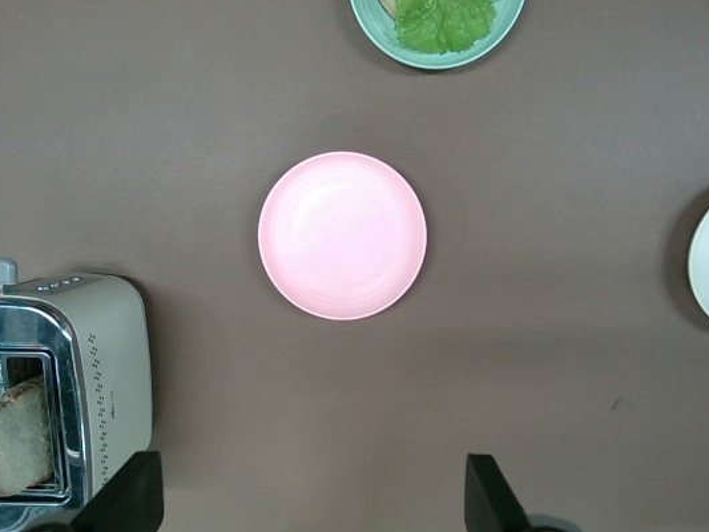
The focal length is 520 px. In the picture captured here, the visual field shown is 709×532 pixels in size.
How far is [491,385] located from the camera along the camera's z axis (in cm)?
66.2

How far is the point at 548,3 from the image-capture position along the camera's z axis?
23.71 inches

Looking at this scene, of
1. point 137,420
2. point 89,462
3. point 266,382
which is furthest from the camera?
point 266,382

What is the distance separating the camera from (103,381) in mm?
531

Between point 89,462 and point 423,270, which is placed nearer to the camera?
point 89,462

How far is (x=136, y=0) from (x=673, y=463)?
889 millimetres

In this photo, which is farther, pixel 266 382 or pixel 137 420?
pixel 266 382

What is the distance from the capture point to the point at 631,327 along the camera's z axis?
25.56 inches

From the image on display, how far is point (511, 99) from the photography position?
616 mm

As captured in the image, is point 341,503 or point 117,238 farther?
point 341,503

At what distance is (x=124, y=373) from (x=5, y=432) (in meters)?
0.133

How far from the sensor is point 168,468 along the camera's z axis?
68.3 cm

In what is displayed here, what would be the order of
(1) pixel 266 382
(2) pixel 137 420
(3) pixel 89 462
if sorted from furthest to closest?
(1) pixel 266 382, (2) pixel 137 420, (3) pixel 89 462

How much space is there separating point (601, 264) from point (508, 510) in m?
0.592

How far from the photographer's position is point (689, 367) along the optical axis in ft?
2.149

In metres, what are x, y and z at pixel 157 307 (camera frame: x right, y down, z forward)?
(-0.253, 0.054, 0.654)

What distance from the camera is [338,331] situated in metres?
0.656

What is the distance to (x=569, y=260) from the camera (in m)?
0.639

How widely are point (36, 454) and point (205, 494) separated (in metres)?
0.253

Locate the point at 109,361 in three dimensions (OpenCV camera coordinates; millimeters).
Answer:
(-264, 103, 545)

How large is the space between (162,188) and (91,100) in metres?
0.133

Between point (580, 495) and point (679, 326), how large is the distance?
0.843 ft

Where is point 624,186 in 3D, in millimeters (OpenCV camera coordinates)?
(325, -95, 627)
